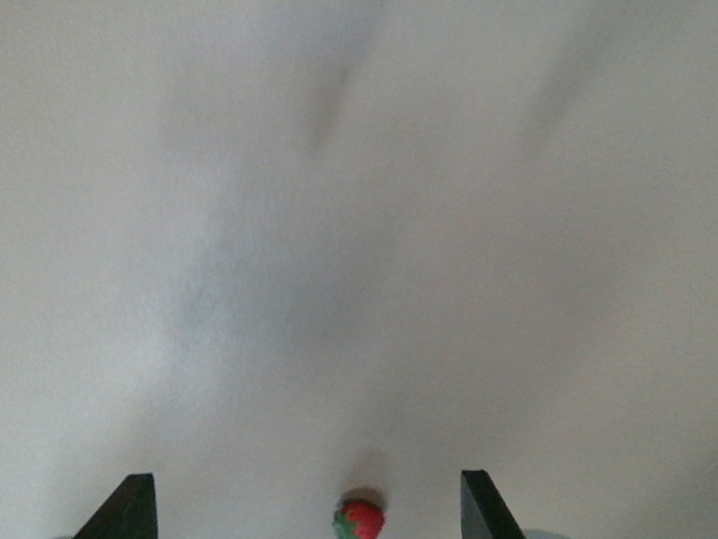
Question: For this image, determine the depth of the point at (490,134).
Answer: approx. 23 cm

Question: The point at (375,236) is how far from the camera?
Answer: approx. 25 cm

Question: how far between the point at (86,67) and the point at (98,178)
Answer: approx. 5 cm

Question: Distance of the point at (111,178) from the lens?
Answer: approx. 24 cm

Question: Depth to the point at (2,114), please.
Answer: approx. 22 cm

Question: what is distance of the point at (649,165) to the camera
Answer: approx. 24 cm

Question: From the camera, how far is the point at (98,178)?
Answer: approx. 24 cm

